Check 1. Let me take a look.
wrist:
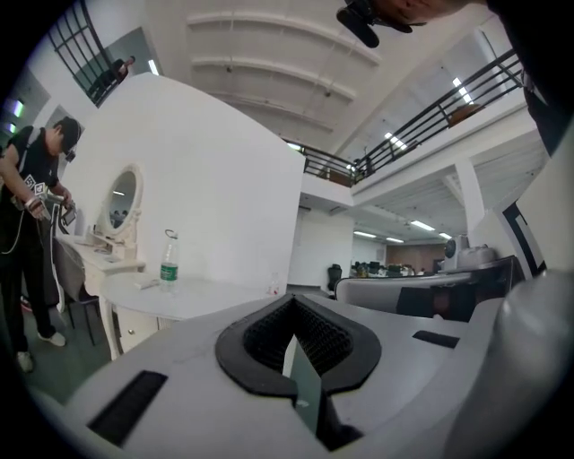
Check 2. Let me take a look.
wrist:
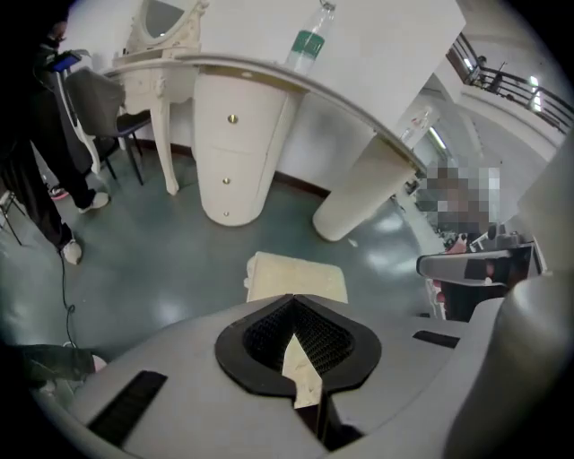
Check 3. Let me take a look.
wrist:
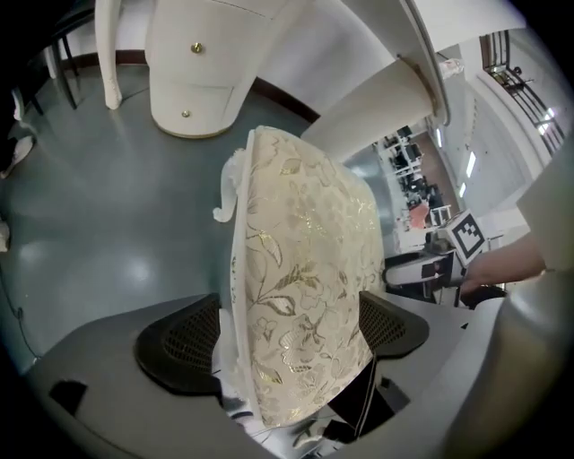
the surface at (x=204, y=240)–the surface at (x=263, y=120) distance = 0.68m
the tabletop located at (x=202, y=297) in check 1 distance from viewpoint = 0.64m
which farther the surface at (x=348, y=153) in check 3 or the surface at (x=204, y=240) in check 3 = the surface at (x=348, y=153) in check 3
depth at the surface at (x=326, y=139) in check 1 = 4.47m
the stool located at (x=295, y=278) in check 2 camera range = 0.32m
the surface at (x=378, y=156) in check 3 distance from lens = 2.04m
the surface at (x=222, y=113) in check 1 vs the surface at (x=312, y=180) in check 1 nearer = the surface at (x=222, y=113) in check 1
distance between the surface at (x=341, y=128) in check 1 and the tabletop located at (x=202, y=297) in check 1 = 5.17m
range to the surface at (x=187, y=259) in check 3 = 0.33m
